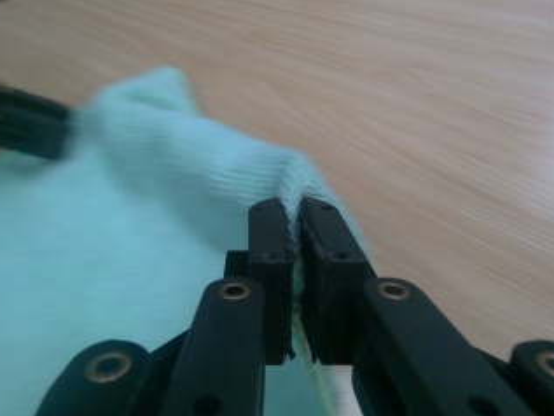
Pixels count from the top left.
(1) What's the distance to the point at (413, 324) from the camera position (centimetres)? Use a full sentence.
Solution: The distance between the lens and the point at (413, 324) is 6.4 cm.
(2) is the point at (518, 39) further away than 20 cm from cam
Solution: yes
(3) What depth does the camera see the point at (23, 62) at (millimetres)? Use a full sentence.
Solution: From the lens, the point at (23, 62) is about 323 mm away.
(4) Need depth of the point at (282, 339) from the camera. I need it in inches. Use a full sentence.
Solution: The distance from the camera to the point at (282, 339) is 3.1 in.
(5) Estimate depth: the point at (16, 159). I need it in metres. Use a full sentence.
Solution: The estimated depth of the point at (16, 159) from the camera is 0.232 m.
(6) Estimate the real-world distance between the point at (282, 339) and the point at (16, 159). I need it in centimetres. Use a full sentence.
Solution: The distance of the point at (282, 339) from the point at (16, 159) is about 23.3 cm.
